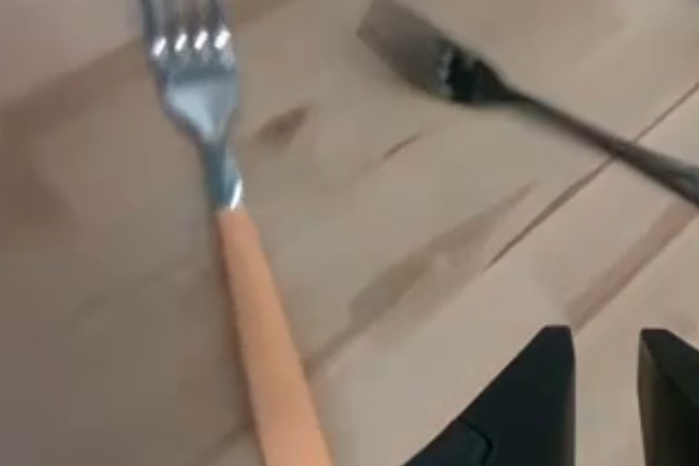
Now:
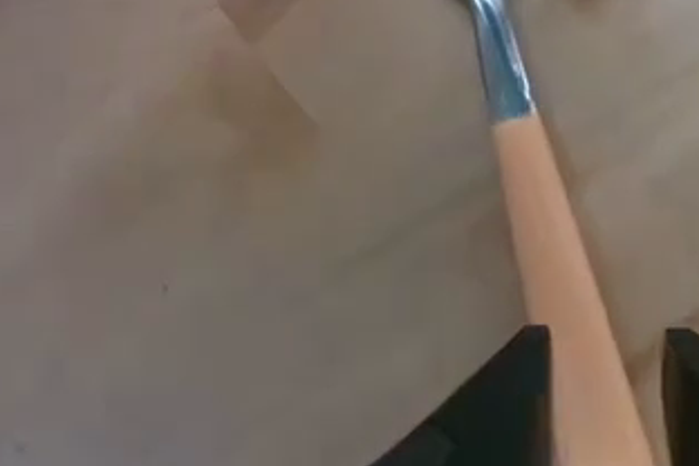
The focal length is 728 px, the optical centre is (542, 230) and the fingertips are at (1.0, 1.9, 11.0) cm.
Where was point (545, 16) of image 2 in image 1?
[248, 150]
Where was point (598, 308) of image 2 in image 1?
[284, 326]
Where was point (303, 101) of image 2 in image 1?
[60, 191]
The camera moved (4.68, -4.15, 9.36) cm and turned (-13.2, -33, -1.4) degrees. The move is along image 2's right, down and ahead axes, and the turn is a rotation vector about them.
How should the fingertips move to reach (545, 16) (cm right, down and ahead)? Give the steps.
Match in image 1: (248, 150)
Lens distortion: small
Corrected for the turn = (248, 150) rotated by (13.2, 33, 1.4) degrees = (686, -24)
Disparity in x = 686 − 545 = 141 px
Pixels from centre = 686 − 542 = 144 px
Depth = (focal length × move right − pixels from centre × move ahead) / disparity = (728 × 4.68 − 144 × 9.36) / 141 = (3407.04 − 1347.84) / 141 = 2059.2 / 141 = 14.6 cm
Right of the camera = (x − centre x) × depth / focal length = (545 − 542) × 14.6 / 728 = 0.1 cm
Down from the camera = (y − centre y) × depth / focal length = (16 − 230) × 14.6 / 728 = -4.3 cm
Offset = (right, down, depth) − fingertips = (0.1, -4.3, 14.6) − (1.0, 1.9, 11.0) = (-0.9, -6.2, 3.6) cm
Would closing now pinch that exact spot? no
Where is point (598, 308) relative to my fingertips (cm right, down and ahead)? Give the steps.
Match in image 1: (284, 326)
Lens distortion: small
Corrected for the turn = (284, 326) rotated by (13.2, 33, 1.4) degrees = (718, 151)
Disparity in y = 151 − 308 = -157 px
Pixels from centre = 151 − 230 = -79 px
Depth = (focal length × move down − pixels from centre × move ahead) / disparity = (728 × (-4.15) − (-79) × 9.36) / (-157) = (-3021.2 − (-739.44)) / (-157) = -2281.76 / (-157) = 14.5 cm
Right of the camera = (x − centre x) × depth / focal length = (598 − 542) × 14.5 / 728 = 1.1 cm
Down from the camera = (y − centre y) × depth / focal length = (308 − 230) × 14.5 / 728 = 1.6 cm
Offset = (right, down, depth) − fingertips = (1.1, 1.6, 14.5) − (1.0, 1.9, 11.0) = (0.1, -0.3, 3.5) cm
Would closing now pinch that exact spot? no
